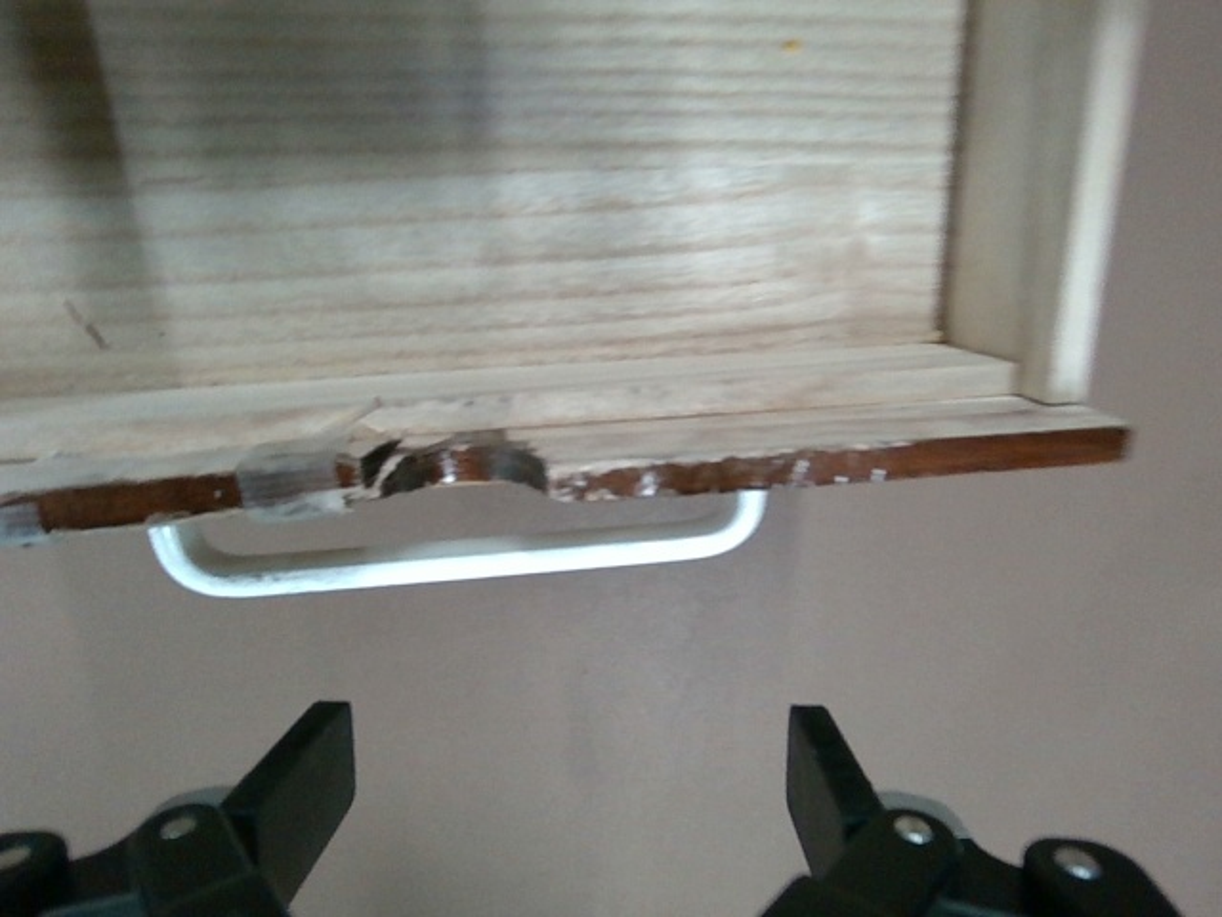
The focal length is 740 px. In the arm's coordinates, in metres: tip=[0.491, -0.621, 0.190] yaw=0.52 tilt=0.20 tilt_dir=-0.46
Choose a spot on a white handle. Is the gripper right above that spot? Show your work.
White handle: at (201, 568)
Going straight down, the gripper lands at: (548, 494)
Error right in the image ≈ -0.094 m
Error up in the image ≈ 0.029 m, ignoring height (the point only appears below the landing spot because of the viewpoint)
Image right, in the arm's axes = (cos(yaw), sin(yaw)) = (cos(0.52), sin(0.52)) = (0.868, 0.497)
Image up, in the arm's axes = (-sin(yaw), cos(yaw)) = (-0.497, 0.868)
Move = error right × image right + error up × image up = -0.094 × (0.868, 0.497) + 0.029 × (-0.497, 0.868) = (-0.096, -0.022) m
Target = tip + move = (0.491, -0.621) + (-0.096, -0.022) = (0.395, -0.643) m
Length of the move = √((-0.096)² + (-0.022)²) = 0.098 m
Lined up (within 0.02 m)? 0.098 ≥ 0.02, so no
